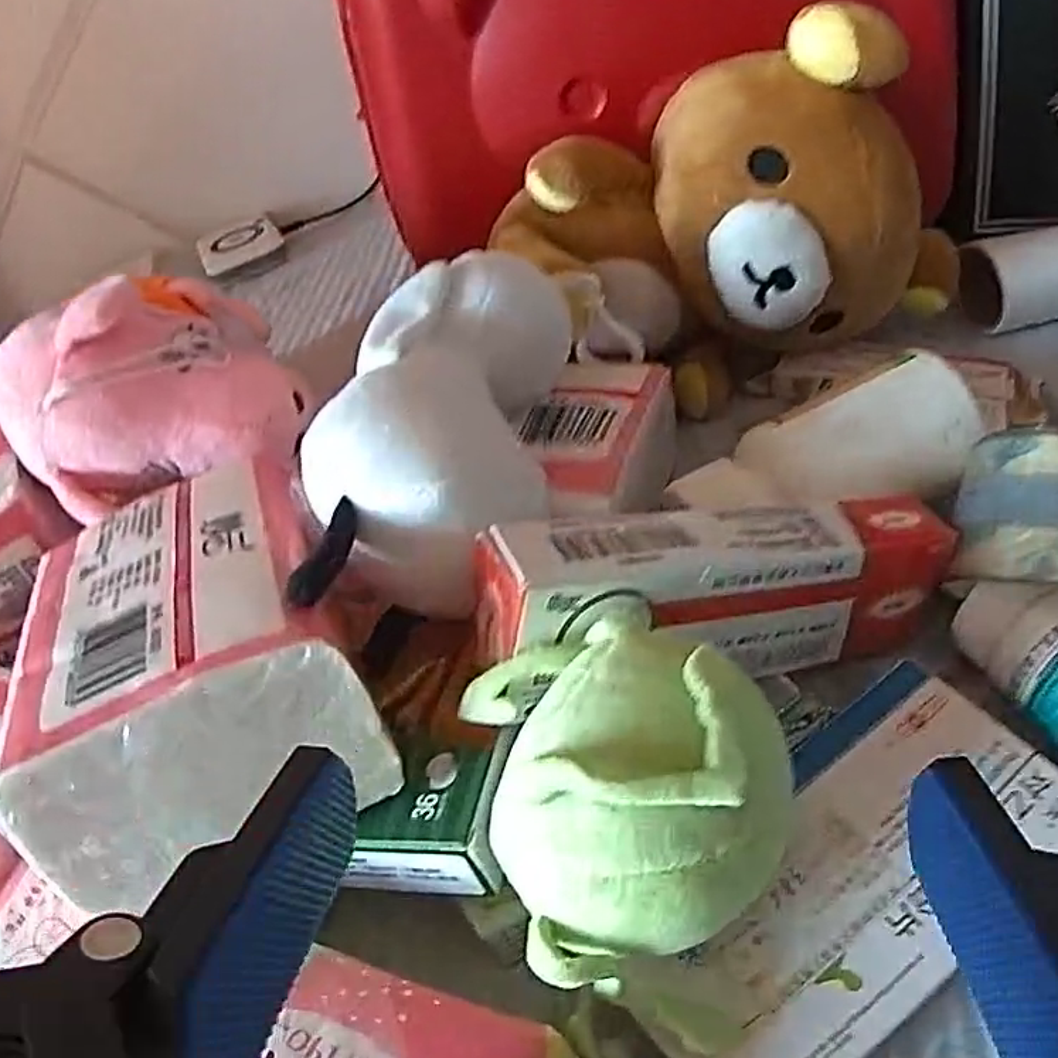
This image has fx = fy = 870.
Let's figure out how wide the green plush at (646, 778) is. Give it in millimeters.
58
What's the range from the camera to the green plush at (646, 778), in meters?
0.149
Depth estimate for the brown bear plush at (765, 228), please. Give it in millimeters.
280
